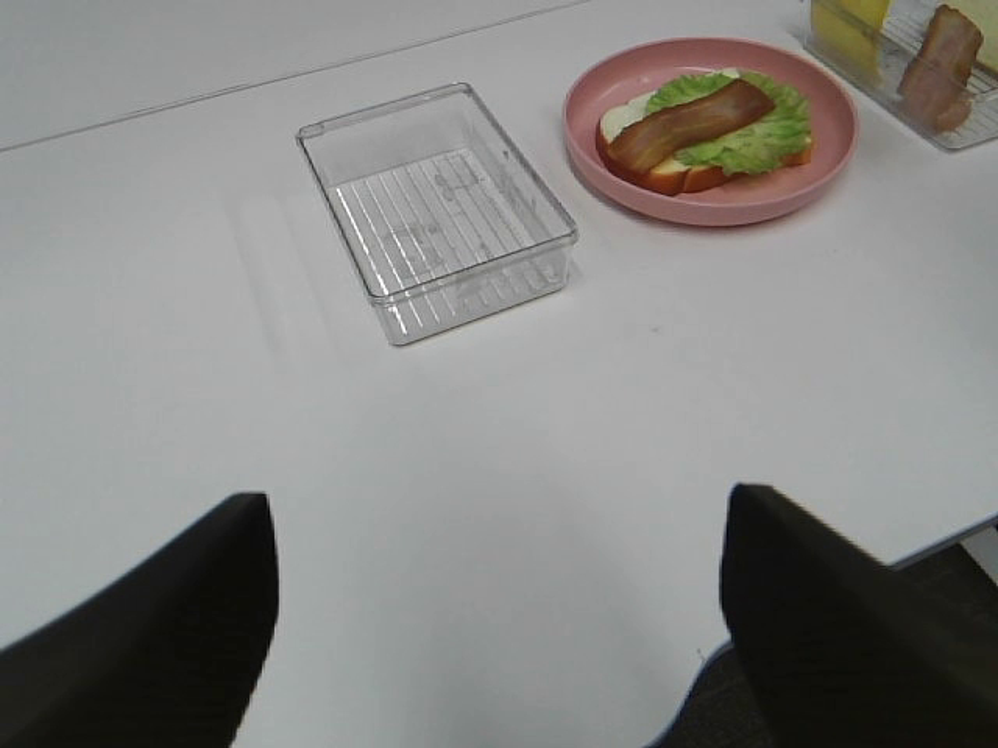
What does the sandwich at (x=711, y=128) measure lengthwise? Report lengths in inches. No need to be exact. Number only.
6
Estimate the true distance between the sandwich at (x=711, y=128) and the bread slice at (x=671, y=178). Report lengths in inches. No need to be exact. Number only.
2
